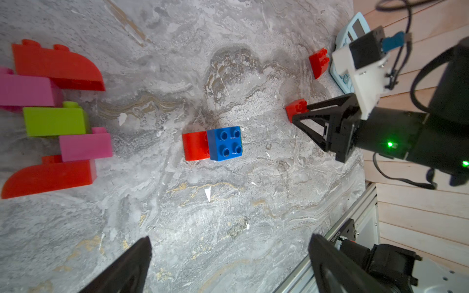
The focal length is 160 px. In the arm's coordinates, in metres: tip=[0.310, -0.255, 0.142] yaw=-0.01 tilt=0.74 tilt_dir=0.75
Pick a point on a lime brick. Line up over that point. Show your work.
Lime brick: at (47, 121)
Where the gripper would land: (172, 196)
Offset right in the image ≈ -0.098 m
Offset up in the image ≈ 0.071 m
Image right, in the arm's axes = (cos(yaw), sin(yaw)) = (cos(-0.01), sin(-0.01)) = (1.000, -0.010)
Image up, in the arm's axes = (-sin(yaw), cos(yaw)) = (0.010, 1.000)
Move = offset right × image right + offset up × image up = -0.098 × (1.000, -0.010) + 0.071 × (0.010, 1.000) = (-0.097, 0.072) m
Goal = tip + move = (0.310, -0.255) + (-0.097, 0.072) = (0.213, -0.183) m
Length of the move = √((-0.097)² + 0.072²) = 0.121 m
Lined up before moving (within 0.02 m)? 0.121 ≥ 0.02, so no
